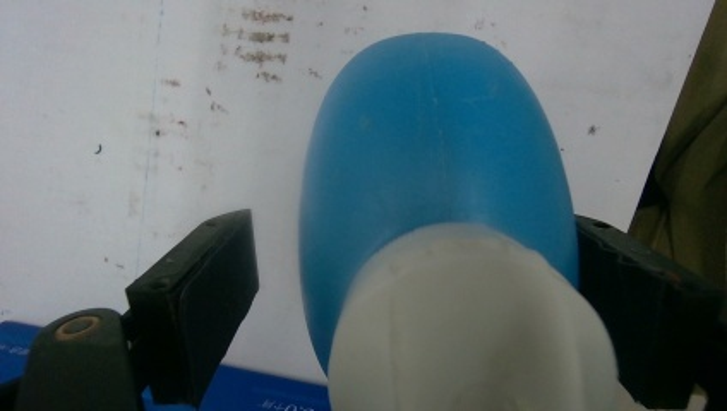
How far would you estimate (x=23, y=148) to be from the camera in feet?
0.769

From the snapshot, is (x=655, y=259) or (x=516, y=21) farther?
(x=516, y=21)

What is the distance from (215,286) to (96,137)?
210 mm

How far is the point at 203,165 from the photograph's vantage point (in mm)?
230

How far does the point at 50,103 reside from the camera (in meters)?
0.228

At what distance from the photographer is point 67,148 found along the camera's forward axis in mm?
233

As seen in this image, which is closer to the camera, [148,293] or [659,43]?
[148,293]

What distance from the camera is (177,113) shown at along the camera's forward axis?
0.737 feet

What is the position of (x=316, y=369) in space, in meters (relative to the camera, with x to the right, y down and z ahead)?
(-0.032, 0.111, 0.253)

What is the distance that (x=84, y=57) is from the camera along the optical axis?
8.70 inches

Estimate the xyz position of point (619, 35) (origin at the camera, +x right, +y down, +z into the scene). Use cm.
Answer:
(14.2, -9.5, 20.4)

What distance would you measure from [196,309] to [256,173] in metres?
0.165

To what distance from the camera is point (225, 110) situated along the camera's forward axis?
223mm

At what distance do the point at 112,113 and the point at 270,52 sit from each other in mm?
106

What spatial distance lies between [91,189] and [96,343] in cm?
22.5

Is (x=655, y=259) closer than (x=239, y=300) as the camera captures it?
Yes

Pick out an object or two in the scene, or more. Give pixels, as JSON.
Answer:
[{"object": "blue shoulder", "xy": [438, 146]}]

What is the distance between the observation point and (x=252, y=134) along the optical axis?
22.4 centimetres
